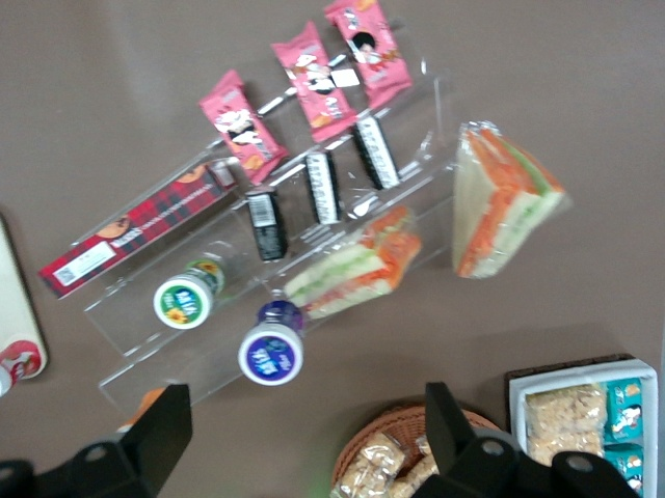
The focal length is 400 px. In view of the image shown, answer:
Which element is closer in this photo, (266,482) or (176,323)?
(176,323)

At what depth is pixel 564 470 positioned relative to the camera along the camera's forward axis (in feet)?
0.29

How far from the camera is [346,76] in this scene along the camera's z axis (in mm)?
512

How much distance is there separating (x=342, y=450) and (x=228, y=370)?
22.9 cm

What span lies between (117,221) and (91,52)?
23.7 cm

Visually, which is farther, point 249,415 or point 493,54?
point 249,415

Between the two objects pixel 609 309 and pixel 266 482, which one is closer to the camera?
pixel 609 309

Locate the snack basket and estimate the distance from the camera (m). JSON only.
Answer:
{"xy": [400, 457], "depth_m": 0.581}

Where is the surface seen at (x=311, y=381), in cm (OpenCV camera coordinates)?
(-4.0, 20.4, 61.7)

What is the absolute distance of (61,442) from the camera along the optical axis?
24.89 inches

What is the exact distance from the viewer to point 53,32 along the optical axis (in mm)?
497

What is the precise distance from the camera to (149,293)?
0.57 m

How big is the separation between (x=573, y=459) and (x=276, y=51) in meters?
0.47

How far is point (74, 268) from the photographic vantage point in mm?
455

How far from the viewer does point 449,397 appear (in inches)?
4.90

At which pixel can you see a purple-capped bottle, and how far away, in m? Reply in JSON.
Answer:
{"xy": [270, 353], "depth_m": 0.353}

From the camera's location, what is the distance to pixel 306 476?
658 mm

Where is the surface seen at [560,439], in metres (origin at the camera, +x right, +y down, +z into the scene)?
(0.328, 0.280, 0.582)

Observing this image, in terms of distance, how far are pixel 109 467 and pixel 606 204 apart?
2.140 feet
